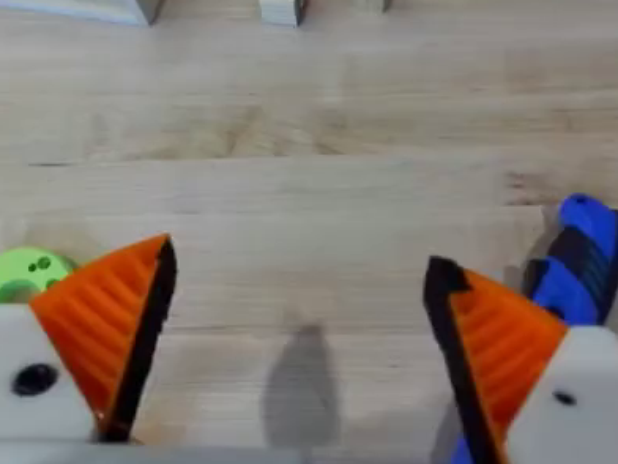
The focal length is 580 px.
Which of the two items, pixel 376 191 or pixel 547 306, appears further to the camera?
pixel 376 191

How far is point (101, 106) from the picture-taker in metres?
0.473

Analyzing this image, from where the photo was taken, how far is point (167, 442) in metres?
0.383

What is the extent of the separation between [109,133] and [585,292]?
1.204ft

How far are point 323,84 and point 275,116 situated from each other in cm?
4.7

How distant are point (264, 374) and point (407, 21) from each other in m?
0.305

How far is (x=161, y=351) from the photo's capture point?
0.403 metres

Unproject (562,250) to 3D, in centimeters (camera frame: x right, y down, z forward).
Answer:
(16.1, 1.2, 37.3)

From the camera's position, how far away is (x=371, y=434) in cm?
37.5

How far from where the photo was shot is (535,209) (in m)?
0.416

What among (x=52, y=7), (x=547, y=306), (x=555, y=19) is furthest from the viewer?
(x=52, y=7)

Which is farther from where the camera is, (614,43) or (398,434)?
(614,43)

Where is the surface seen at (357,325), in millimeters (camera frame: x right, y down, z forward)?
(33, 65, 398)

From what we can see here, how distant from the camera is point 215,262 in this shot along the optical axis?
1.382ft

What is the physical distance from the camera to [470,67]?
458 millimetres

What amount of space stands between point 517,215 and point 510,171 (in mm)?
35

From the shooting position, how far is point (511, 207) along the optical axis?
417mm
